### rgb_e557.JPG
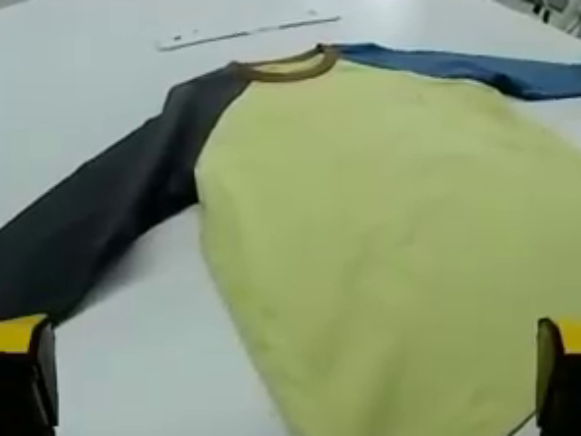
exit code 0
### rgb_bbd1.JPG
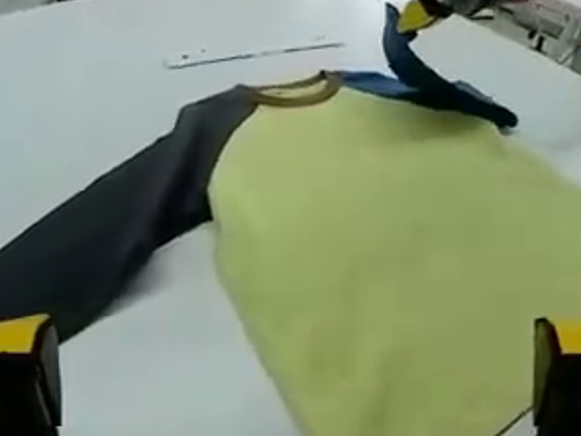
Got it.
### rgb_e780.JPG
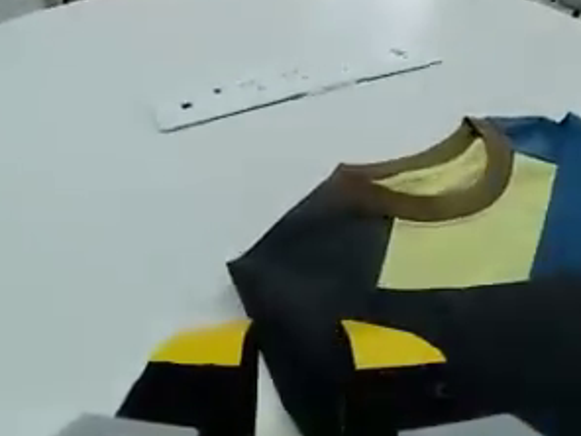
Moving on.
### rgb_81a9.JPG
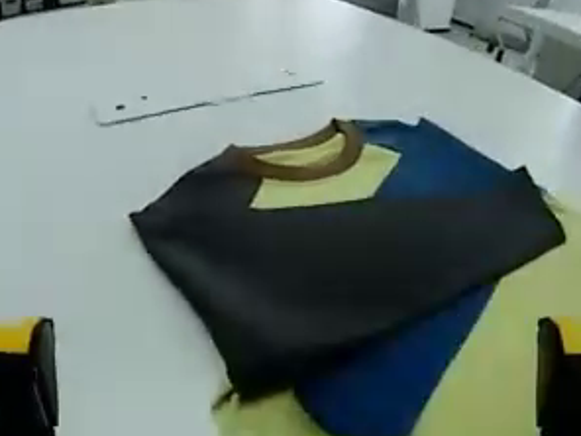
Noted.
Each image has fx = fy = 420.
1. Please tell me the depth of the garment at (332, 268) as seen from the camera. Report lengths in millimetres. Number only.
266
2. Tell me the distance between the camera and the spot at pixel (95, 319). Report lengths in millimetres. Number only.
218
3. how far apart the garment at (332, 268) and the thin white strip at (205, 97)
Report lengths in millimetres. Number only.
281
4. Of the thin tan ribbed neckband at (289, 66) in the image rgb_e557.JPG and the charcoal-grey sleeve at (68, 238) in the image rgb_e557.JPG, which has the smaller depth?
charcoal-grey sleeve
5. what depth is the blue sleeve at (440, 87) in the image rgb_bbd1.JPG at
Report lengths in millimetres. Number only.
431
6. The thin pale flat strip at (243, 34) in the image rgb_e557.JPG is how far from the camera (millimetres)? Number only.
544
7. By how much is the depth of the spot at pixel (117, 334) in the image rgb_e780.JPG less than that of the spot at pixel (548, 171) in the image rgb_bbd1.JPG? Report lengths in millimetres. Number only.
208
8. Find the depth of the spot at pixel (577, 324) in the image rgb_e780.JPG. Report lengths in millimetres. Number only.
164
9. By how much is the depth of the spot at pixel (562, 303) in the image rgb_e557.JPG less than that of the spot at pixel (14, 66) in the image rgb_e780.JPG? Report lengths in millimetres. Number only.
207
